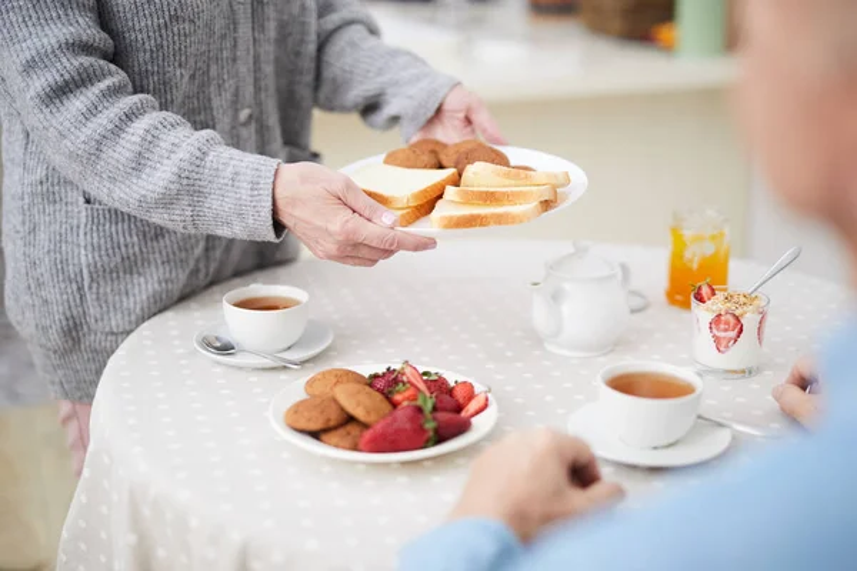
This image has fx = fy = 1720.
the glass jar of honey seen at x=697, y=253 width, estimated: 0.06 meters.
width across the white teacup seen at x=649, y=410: 0.09 meters.
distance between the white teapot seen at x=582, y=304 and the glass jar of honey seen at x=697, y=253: 0.22 meters.
